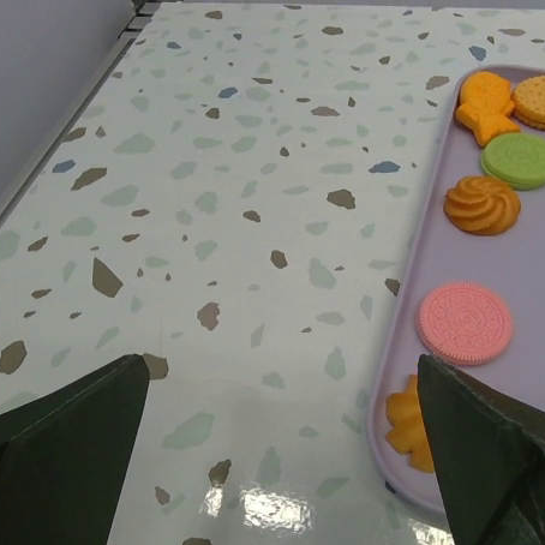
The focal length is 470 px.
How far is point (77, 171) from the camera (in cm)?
32.1
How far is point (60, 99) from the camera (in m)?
0.394
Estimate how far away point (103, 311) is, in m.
0.252
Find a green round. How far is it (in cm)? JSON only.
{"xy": [523, 161], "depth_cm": 28.0}
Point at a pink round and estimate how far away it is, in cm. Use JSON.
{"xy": [465, 318], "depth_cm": 22.3}
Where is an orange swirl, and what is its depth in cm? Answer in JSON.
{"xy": [481, 204], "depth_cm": 25.6}
